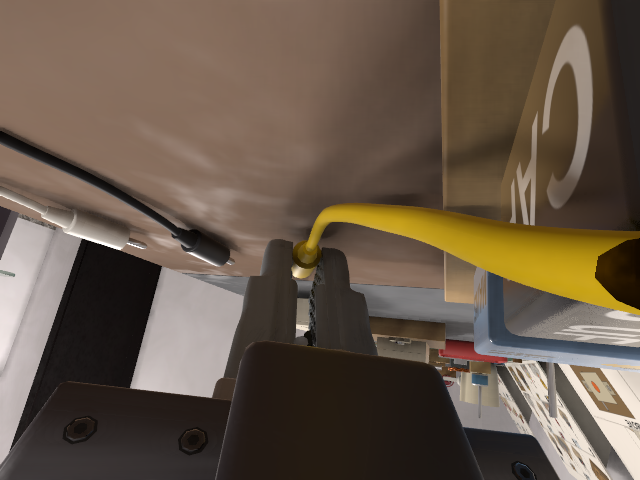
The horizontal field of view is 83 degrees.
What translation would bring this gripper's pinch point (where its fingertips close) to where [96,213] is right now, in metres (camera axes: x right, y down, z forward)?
(-0.098, -0.026, 0.014)

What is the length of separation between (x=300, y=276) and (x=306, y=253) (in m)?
0.031

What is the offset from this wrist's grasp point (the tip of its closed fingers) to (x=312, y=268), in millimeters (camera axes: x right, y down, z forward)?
(5, -2, -11)

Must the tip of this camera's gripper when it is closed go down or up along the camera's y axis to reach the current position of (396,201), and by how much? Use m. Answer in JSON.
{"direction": "up", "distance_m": 0.026}

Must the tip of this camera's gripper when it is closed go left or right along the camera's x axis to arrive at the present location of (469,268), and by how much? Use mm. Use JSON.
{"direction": "right", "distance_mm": 60}

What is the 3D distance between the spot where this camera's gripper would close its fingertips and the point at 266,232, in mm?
25

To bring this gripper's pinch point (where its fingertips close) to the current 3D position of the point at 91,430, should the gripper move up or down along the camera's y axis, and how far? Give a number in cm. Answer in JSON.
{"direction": "down", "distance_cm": 1.7}

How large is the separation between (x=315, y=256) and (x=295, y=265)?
11mm

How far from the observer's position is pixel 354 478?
0.128 feet

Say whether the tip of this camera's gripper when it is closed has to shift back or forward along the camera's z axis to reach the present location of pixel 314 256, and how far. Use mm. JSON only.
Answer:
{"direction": "back", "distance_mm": 19}

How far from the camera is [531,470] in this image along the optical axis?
0.069 metres

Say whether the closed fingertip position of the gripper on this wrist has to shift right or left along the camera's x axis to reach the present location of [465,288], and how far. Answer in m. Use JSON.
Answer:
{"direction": "right", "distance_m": 0.070}

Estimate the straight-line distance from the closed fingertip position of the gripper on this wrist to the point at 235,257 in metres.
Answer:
0.078

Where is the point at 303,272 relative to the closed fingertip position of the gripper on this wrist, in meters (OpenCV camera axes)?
(0.001, 0.000, -0.005)

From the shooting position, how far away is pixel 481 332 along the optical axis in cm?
9.5

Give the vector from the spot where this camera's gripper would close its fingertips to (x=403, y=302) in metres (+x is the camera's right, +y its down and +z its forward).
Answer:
(0.077, 0.039, 0.144)

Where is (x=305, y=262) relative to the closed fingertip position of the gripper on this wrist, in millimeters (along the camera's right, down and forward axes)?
(2, -5, -14)

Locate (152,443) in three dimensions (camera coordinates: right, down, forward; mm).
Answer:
(-27, 33, 59)

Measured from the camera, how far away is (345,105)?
7.5cm
